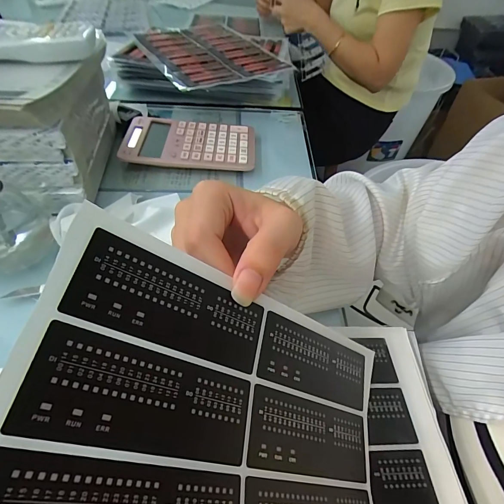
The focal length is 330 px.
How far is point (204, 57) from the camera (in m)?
0.587
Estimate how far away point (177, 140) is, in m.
0.457
